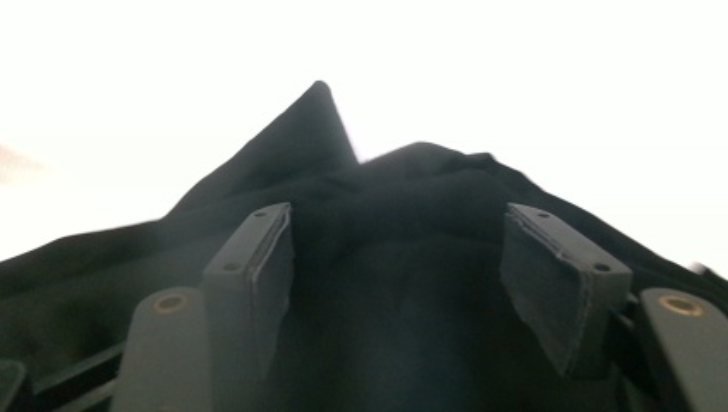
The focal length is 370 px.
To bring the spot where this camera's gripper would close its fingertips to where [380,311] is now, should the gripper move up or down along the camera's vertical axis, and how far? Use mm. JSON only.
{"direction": "down", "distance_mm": 26}

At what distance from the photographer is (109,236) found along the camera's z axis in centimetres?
12.6

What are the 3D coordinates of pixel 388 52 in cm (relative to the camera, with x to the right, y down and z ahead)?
(1.2, -7.4, 17.9)

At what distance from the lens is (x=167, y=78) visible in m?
0.18

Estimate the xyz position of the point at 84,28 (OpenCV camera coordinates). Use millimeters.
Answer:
(-148, -94, 197)

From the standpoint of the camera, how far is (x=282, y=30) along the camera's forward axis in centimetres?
18.9

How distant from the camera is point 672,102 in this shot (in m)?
0.16

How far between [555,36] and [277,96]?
0.14 metres

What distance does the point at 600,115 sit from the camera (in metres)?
0.16

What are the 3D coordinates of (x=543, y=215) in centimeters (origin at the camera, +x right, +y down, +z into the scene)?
(4.5, 0.2, 9.2)

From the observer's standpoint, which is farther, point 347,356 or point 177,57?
point 177,57

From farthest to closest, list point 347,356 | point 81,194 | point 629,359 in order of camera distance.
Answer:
point 81,194
point 347,356
point 629,359

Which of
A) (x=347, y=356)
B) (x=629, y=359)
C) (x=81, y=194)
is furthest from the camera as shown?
(x=81, y=194)

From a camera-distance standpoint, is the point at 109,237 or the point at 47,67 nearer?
the point at 109,237

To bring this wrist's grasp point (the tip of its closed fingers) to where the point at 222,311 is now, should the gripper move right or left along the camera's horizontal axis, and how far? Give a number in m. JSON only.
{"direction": "left", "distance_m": 0.033}

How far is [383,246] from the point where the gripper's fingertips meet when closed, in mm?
20

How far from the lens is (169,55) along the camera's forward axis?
0.602 feet

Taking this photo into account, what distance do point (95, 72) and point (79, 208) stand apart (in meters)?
0.08

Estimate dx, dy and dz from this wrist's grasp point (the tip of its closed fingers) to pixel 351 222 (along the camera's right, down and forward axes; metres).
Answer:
(-0.013, -0.001, 0.017)

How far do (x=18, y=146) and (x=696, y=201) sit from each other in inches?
10.74

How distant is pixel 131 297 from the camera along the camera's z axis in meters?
0.12

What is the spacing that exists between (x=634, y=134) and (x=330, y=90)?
0.421 ft

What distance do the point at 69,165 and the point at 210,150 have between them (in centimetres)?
5.9

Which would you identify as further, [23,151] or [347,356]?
[23,151]

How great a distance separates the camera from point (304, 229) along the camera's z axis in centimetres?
12.4

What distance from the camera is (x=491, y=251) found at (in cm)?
12.9

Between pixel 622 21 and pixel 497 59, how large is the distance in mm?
71
